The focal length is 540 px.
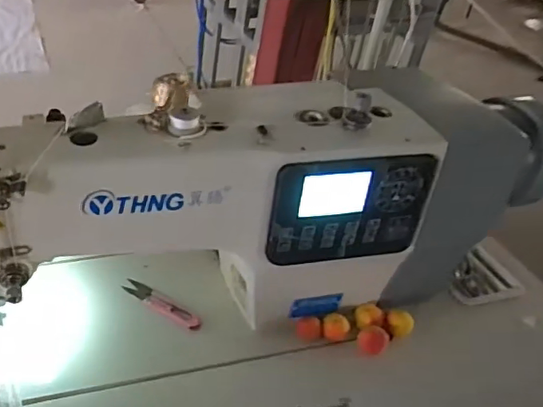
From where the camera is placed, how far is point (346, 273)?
25.21 inches

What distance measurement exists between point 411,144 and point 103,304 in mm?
346

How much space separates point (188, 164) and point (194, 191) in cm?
2.3

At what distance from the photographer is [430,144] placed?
504 millimetres

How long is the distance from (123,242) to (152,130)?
98 millimetres

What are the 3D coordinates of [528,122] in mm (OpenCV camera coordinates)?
(233, -76, 579)

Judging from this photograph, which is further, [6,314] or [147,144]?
[6,314]

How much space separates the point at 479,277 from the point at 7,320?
54.5 cm

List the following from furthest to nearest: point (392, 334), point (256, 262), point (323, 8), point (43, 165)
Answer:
point (323, 8) → point (392, 334) → point (256, 262) → point (43, 165)

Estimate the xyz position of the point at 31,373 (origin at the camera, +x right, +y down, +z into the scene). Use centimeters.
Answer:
(-24.9, 17.8, 52.1)

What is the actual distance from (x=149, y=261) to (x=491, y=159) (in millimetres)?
368

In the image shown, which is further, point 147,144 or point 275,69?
point 275,69

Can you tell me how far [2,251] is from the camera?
0.41 meters

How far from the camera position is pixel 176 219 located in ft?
1.46

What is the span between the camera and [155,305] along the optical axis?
0.57 metres

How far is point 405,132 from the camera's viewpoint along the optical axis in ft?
1.67

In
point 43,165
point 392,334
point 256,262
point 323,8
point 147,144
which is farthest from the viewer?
point 323,8

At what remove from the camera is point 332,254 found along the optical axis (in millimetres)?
519

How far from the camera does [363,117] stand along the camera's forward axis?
1.604 feet

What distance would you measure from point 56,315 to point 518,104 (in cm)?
51.7

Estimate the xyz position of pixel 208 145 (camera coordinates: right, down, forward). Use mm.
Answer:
(-54, -47, 443)

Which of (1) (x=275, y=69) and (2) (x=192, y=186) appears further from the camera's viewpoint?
(1) (x=275, y=69)

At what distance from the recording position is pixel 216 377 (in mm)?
582
